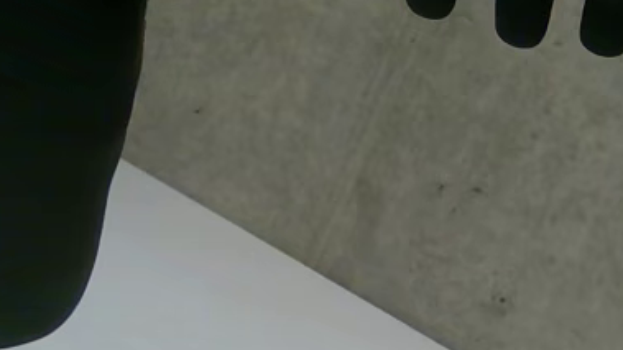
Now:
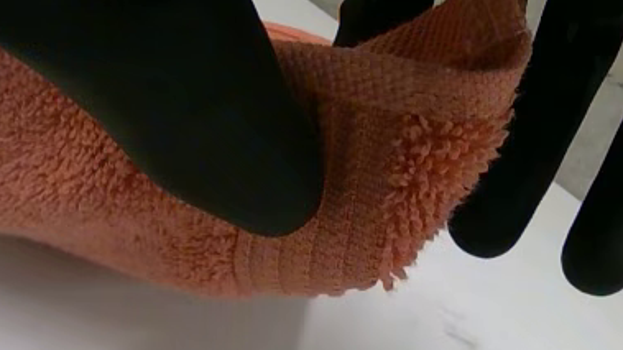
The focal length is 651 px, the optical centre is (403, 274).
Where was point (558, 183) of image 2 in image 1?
out of view
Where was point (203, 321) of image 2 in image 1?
out of view
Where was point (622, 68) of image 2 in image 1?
out of view
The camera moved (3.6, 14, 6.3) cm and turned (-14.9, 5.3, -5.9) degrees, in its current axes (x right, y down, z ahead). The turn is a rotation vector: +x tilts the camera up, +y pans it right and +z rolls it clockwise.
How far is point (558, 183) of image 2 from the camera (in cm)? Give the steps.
Match in image 1: out of view, so can't triangulate
Depth by eye ≈ 65.6 cm
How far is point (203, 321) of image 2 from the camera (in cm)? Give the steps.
Match in image 1: out of view, so can't triangulate
Depth by eye ≈ 21.9 cm
